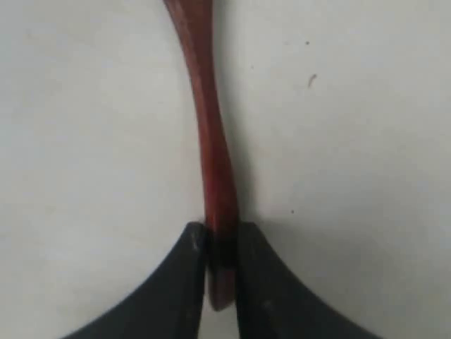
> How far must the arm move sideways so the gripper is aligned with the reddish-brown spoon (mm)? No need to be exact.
Left: 8 mm
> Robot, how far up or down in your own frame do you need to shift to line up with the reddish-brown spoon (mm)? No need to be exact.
Up: 74 mm
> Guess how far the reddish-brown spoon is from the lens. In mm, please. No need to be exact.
93 mm
